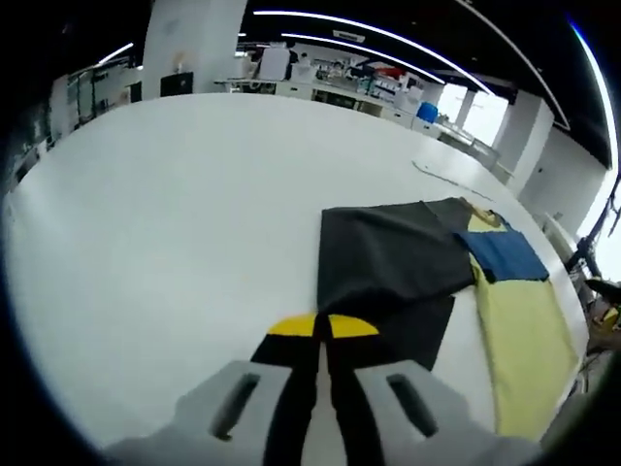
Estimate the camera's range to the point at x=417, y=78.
491.8 centimetres
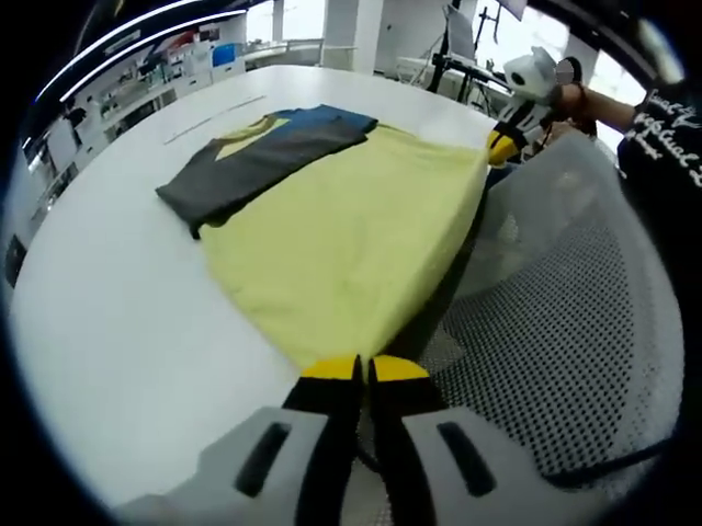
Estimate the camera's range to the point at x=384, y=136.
33.5 centimetres
